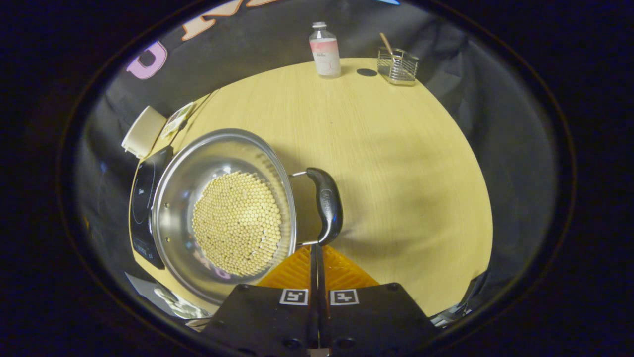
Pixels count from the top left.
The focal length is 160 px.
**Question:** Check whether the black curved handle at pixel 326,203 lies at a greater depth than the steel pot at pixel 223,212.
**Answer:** No.

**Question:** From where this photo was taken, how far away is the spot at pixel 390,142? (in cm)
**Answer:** 23.0 centimetres.

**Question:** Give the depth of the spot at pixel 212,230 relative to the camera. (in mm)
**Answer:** 222 millimetres.

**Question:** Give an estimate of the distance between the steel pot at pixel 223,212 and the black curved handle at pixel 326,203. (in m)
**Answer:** 0.192 metres.

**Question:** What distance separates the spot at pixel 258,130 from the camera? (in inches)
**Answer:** 11.1 inches.

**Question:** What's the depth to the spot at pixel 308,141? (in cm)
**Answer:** 25.3 centimetres.

